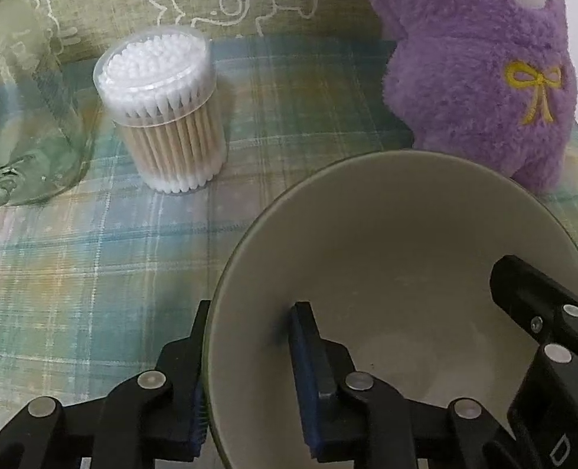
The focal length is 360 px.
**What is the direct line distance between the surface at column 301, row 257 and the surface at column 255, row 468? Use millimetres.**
66 mm

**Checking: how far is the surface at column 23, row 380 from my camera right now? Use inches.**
5.4 in

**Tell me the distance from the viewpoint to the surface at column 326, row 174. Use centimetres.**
10.9 cm

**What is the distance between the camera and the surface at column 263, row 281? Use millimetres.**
104 mm

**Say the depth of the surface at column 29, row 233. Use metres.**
0.177 m

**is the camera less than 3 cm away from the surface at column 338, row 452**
nope

